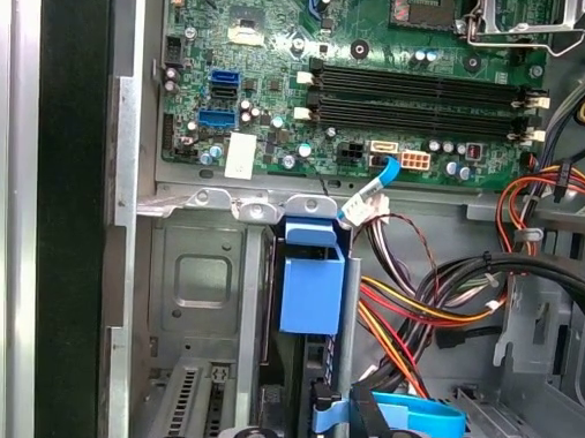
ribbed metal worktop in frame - No.
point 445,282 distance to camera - 26.9 cm.
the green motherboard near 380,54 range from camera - 28.9 cm.
